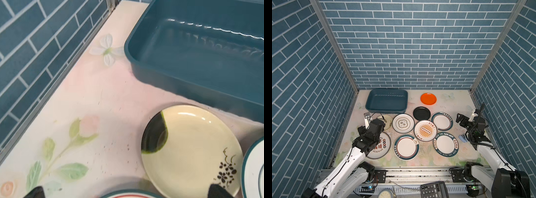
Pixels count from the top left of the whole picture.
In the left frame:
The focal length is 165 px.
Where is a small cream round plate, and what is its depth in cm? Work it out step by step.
Position in the image: (190, 155)
Edge pixels: (148, 177), (233, 134)
Apparent size = √((233 − 148)² + (177 − 134)²) = 95 px
Actual size ≈ 15.5 cm
Distance = focal length × actual size ÷ apparent size = 165 × 15.5 ÷ 95 = 26.9 cm
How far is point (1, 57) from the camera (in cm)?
31.1
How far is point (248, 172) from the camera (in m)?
0.24
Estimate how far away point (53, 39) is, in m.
0.41
